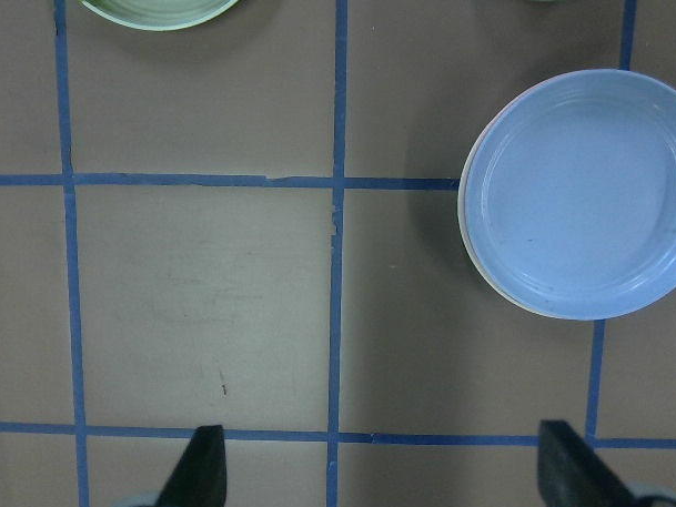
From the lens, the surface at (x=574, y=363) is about 475 millimeters away.
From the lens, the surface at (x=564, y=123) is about 435 millimeters away.
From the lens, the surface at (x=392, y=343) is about 476 millimeters away.
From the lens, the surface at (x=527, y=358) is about 475 millimeters away.
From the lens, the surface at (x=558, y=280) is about 453 millimeters away.
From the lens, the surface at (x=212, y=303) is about 473 millimeters away.
